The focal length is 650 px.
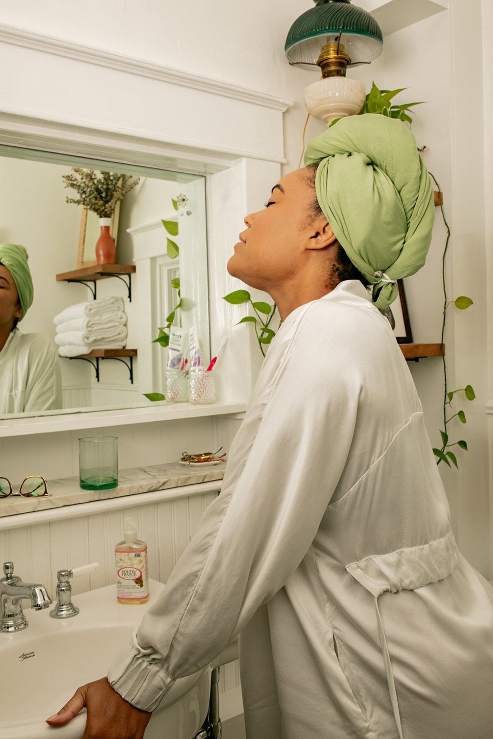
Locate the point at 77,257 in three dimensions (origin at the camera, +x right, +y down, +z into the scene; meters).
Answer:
(-0.39, -0.26, 1.49)

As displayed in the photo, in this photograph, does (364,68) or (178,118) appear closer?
(178,118)

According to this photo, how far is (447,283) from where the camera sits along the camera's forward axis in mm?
1914

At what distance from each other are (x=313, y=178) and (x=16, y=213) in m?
0.69

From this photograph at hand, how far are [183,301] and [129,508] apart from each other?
1.80ft

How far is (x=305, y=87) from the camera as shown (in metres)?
1.74

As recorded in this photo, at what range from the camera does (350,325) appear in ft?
2.77

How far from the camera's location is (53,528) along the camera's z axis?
4.51 ft

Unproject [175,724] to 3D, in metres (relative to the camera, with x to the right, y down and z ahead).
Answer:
(-0.12, 0.58, 1.07)

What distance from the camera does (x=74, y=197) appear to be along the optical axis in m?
1.50

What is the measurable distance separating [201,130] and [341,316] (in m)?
0.86

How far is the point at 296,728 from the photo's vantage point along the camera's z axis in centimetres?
88

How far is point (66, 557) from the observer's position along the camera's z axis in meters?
1.39

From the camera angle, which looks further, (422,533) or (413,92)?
(413,92)

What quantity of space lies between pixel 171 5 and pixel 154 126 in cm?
28

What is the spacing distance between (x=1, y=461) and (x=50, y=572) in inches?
10.0

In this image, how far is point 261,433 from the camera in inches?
32.6

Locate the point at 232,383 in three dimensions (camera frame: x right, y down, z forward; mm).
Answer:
(-37, 36, 1681)

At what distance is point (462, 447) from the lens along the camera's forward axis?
1.87 m

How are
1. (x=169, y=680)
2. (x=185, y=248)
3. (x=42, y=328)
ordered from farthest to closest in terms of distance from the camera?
(x=185, y=248), (x=42, y=328), (x=169, y=680)

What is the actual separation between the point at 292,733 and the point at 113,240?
43.7 inches

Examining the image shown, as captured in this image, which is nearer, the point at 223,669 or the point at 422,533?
the point at 422,533

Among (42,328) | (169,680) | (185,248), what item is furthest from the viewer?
(185,248)
